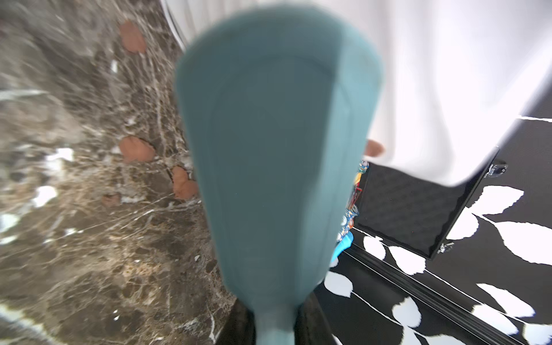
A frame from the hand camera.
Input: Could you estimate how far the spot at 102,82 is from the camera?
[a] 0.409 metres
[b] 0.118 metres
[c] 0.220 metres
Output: [b] 0.118 metres
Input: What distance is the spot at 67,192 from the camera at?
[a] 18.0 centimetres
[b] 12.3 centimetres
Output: [b] 12.3 centimetres
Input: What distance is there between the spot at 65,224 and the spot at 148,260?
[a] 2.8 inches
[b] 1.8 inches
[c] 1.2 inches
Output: [a] 2.8 inches
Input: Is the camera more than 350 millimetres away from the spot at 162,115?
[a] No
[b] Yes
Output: [a] No
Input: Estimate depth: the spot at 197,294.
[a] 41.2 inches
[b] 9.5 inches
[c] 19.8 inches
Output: [b] 9.5 inches
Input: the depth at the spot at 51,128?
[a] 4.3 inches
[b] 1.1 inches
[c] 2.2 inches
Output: [a] 4.3 inches
